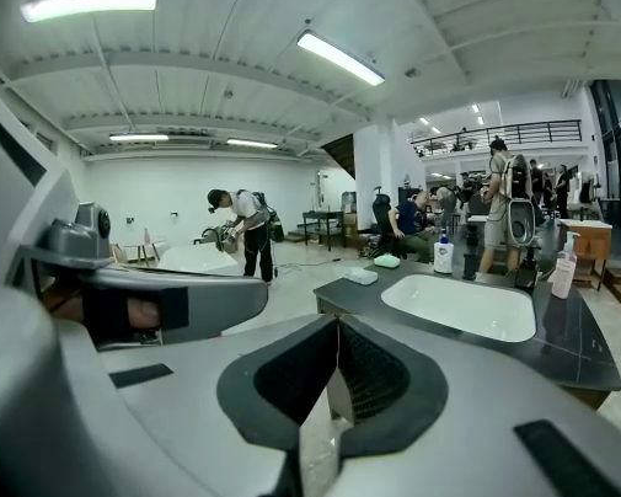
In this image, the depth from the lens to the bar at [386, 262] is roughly 30.2 in.
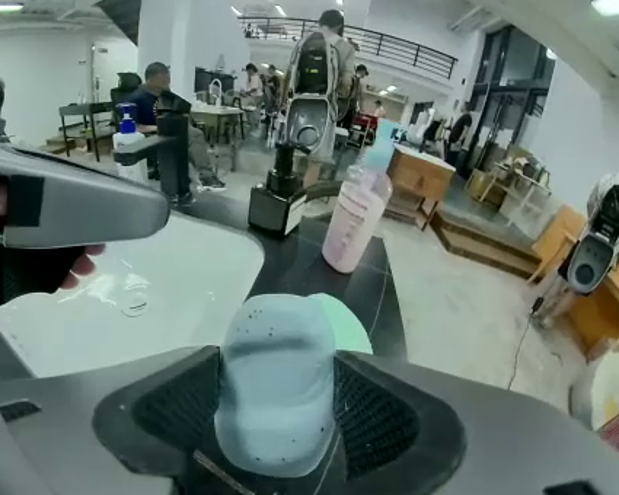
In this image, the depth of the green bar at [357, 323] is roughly 8.2 in.
